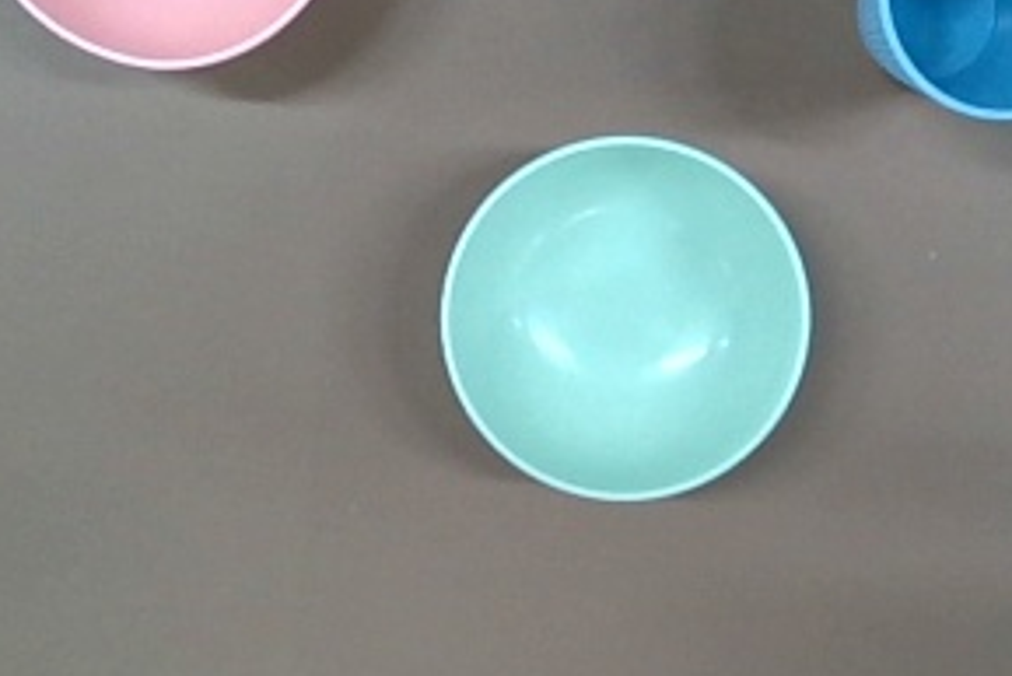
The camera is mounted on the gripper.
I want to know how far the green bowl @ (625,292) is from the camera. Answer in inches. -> Maybe 21.5 in.
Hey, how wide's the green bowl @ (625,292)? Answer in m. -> It measures about 0.135 m.
